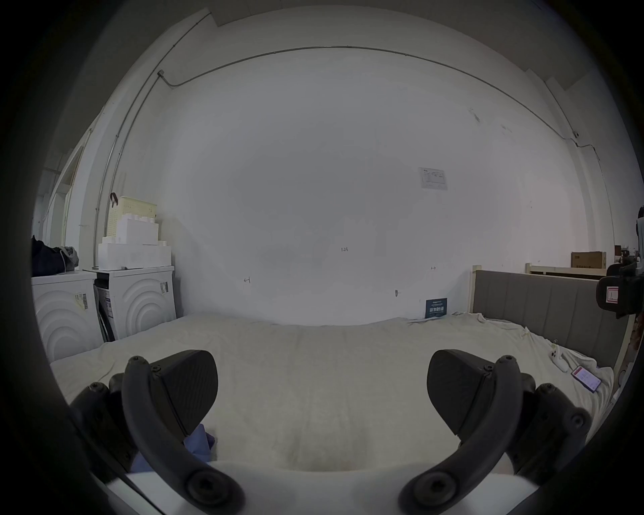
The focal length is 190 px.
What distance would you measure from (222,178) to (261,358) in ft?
4.029

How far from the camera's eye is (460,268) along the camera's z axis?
113.3 centimetres

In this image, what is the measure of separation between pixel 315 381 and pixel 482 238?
4.899ft

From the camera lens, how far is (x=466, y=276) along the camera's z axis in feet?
3.707

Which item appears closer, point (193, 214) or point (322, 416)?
point (322, 416)

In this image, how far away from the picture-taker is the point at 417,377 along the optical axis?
1.640ft

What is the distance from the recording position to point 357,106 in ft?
3.787

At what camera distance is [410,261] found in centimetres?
115.3

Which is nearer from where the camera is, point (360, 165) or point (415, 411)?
point (415, 411)

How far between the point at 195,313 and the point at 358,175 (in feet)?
4.899

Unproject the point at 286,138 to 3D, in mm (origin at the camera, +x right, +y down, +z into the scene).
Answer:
(-258, -855, 1177)

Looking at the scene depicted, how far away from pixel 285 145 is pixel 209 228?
31.57 inches

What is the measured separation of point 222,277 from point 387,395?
1.210 meters

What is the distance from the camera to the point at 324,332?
980 millimetres

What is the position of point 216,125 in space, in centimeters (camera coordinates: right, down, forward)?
(-90.9, -113.5, 119.8)

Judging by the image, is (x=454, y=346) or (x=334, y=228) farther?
(x=334, y=228)

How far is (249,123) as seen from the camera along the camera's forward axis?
118.5 centimetres

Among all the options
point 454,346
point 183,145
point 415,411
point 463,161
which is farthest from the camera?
point 183,145

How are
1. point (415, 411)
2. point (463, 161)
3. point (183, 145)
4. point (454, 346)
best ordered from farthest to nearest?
point (183, 145)
point (463, 161)
point (454, 346)
point (415, 411)

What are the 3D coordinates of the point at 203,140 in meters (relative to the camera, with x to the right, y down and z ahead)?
(-1.009, -0.999, 1.206)

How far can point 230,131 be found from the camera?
3.914ft

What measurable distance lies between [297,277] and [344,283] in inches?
11.63

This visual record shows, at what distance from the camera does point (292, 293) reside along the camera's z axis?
3.882 feet
